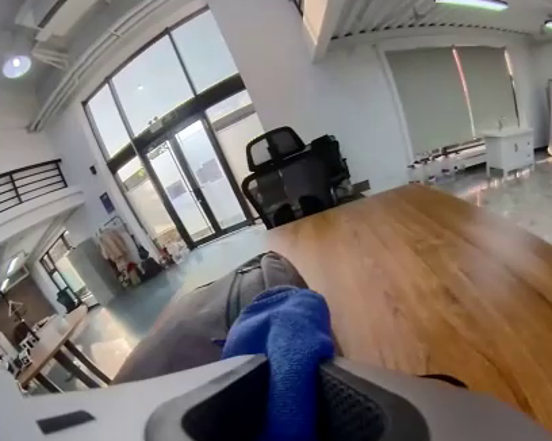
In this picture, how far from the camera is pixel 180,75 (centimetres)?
354 cm

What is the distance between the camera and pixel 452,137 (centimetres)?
304 cm

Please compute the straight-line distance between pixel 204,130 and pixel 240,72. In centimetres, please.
129 cm

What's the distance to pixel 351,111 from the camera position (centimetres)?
322 cm

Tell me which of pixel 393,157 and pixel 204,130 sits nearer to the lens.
Pixel 393,157

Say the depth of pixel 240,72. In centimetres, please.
322 cm

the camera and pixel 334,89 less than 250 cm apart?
No

